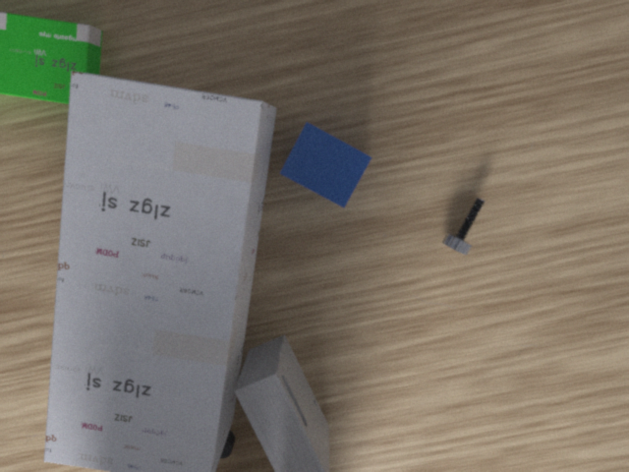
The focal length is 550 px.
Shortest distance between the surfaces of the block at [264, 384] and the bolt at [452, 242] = 13 cm
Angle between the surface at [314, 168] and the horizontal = 0 degrees
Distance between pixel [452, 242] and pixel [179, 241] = 18 cm
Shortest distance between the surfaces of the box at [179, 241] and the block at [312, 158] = 1 cm
